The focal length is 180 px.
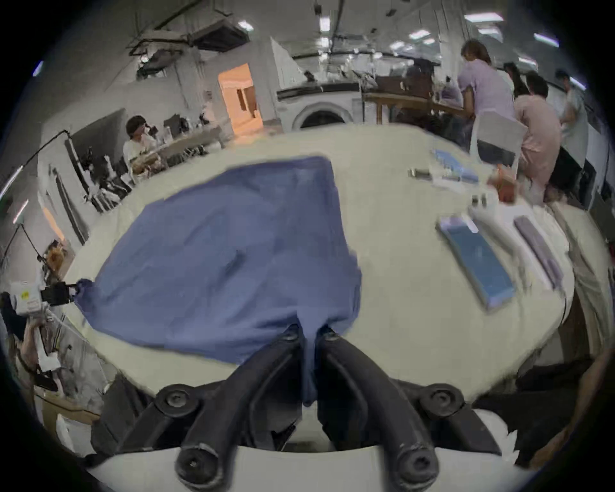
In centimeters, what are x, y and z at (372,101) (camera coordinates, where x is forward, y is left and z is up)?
(94.0, -44.7, 99.2)

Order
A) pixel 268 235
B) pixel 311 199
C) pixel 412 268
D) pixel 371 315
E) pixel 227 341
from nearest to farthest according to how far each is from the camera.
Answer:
pixel 227 341 < pixel 371 315 < pixel 412 268 < pixel 268 235 < pixel 311 199

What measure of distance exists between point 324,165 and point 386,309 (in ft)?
0.992

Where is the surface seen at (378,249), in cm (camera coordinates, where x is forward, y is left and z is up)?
(22.6, -9.2, -0.3)

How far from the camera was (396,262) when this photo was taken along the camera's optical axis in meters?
0.208

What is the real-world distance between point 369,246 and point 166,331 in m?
0.289

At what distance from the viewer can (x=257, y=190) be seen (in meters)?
0.338

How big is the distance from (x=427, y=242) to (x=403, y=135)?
0.666m

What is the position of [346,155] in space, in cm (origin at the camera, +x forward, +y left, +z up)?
(46.7, -11.1, 25.6)

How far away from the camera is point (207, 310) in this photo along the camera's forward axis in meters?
0.180

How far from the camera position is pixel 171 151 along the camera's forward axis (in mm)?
1039

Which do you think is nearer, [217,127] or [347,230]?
[347,230]

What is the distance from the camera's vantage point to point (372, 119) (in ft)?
3.510

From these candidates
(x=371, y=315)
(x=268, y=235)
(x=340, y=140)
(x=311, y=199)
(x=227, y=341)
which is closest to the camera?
(x=227, y=341)

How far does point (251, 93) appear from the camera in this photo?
4316mm

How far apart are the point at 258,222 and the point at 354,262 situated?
0.151 meters

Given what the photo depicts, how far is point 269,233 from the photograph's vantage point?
0.244 m

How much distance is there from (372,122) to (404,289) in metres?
1.355

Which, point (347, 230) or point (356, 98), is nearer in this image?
point (347, 230)

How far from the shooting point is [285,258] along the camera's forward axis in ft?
0.685

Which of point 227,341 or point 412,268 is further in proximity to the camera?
point 412,268

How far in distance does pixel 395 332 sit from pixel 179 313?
245mm

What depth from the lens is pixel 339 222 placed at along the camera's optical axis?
0.246m
